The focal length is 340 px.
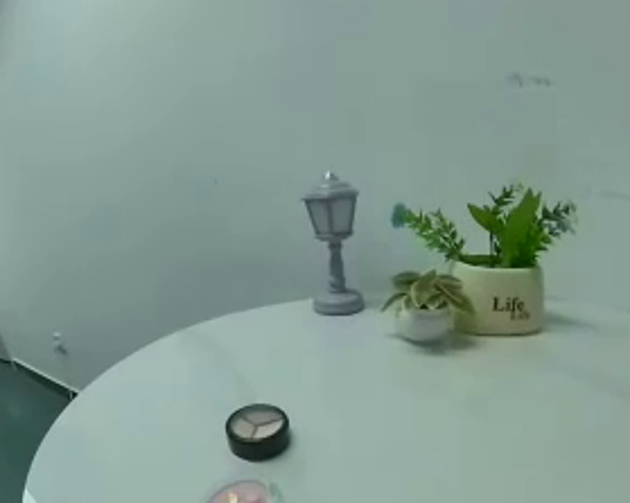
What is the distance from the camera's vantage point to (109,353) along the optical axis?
1.152 metres

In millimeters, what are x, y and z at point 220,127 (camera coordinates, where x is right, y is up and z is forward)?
(-187, 272, 738)

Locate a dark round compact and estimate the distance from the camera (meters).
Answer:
[254, 429], 0.225 meters

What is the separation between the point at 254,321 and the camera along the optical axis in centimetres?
50.5

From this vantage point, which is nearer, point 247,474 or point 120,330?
point 247,474

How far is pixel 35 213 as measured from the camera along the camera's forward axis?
120.4cm

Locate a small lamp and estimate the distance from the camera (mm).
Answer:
(330,242), 513 mm

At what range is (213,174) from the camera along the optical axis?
2.523ft

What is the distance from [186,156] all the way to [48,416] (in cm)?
169.3

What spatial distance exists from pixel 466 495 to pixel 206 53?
84.2cm

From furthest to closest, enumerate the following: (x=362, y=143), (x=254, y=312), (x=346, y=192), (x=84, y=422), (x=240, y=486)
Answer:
1. (x=362, y=143)
2. (x=254, y=312)
3. (x=346, y=192)
4. (x=84, y=422)
5. (x=240, y=486)

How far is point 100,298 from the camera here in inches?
43.13

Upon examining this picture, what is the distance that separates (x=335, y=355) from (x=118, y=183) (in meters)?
0.856

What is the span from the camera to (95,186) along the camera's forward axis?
968 mm

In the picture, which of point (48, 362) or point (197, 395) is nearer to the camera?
point (197, 395)

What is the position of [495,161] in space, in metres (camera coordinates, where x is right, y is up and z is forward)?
(0.273, 0.144, 0.544)

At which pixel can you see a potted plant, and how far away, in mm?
(504, 267), 428 mm

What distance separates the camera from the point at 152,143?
2.725 ft

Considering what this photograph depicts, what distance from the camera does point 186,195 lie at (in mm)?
815

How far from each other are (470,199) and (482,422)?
39.2 cm
